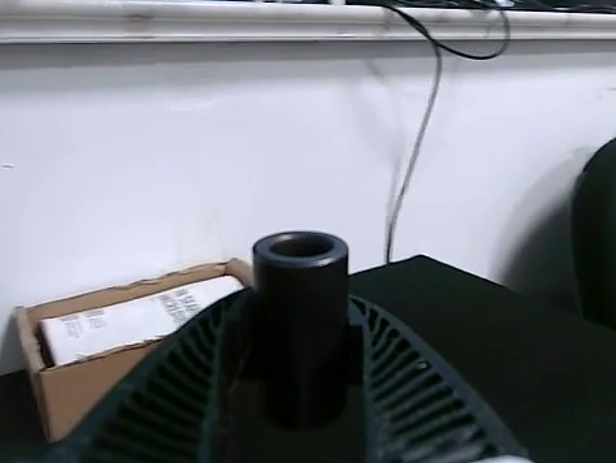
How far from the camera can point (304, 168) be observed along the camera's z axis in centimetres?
58.2

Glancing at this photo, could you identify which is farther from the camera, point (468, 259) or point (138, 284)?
point (468, 259)

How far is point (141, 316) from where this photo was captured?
1.509 feet

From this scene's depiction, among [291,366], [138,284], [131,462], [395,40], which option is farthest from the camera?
[395,40]

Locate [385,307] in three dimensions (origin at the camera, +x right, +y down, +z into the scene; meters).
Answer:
(0.074, 0.072, 0.563)

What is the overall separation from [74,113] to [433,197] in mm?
418

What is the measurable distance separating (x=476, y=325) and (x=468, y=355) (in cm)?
5.6

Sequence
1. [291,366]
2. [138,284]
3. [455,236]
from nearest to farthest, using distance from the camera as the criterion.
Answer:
[291,366]
[138,284]
[455,236]

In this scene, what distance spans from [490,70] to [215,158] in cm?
38.3

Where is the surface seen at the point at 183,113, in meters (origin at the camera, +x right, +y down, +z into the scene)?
(-0.104, -0.099, 0.492)

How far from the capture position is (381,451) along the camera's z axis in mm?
87

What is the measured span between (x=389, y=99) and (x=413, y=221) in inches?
5.91

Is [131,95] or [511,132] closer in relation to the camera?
[131,95]

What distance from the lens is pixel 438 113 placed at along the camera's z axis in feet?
2.216

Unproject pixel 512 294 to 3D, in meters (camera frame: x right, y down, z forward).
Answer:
(0.201, 0.062, 0.580)

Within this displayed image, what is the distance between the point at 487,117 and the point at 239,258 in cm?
37.2

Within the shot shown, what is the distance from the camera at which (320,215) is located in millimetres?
606

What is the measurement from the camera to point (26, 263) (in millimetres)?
447

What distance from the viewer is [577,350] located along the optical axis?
0.473 m

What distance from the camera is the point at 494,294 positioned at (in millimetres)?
582

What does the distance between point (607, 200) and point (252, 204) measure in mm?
440

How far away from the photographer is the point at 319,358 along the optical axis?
0.398 feet
